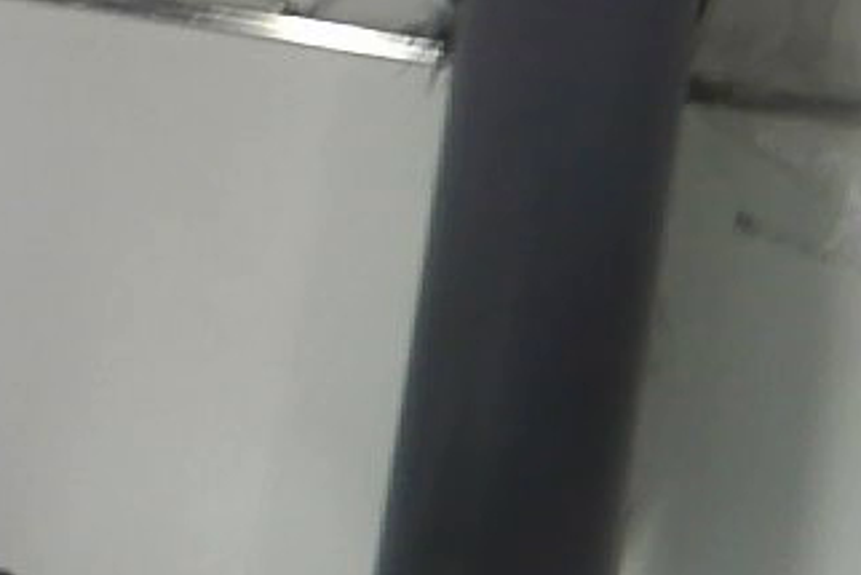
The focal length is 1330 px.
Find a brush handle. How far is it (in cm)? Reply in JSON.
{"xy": [525, 389], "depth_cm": 15.8}
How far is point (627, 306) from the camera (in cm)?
16.6
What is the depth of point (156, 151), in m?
0.259
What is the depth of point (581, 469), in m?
0.160
